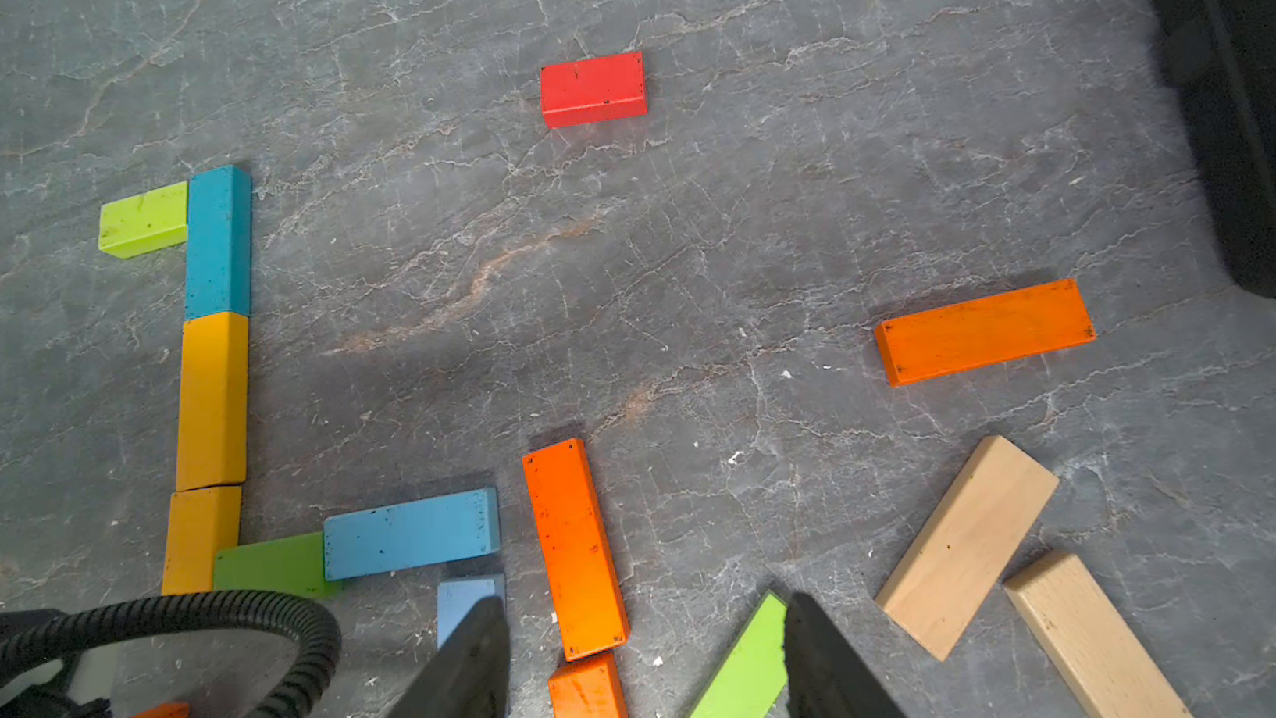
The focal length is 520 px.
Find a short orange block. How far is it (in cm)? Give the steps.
Pixel: (1012, 326)
Endpoints: (881, 355), (1085, 309)
Size in the image = sqrt((1085 - 881)^2 + (355 - 309)^2) = 209 px
True size ≈ 9.3 cm
Depth = focal length * true size / size in the image = 520 * 9.3 / 209 = 23.1 cm
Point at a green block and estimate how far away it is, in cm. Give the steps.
Pixel: (731, 710)
Endpoints: (715, 674), (769, 708)
Size in the image = sqrt((769 - 715)^2 + (708 - 674)^2) = 64 px
True size ≈ 2.7 cm
Depth = focal length * true size / size in the image = 520 * 2.7 / 64 = 21.9 cm
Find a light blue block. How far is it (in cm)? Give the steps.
Pixel: (429, 531)
Endpoints: (324, 549), (497, 519)
Size in the image = sqrt((497 - 324)^2 + (549 - 519)^2) = 176 px
True size ≈ 9.1 cm
Depth = focal length * true size / size in the image = 520 * 9.1 / 176 = 26.9 cm
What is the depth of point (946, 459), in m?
0.25
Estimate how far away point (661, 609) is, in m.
0.25
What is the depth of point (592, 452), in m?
0.27
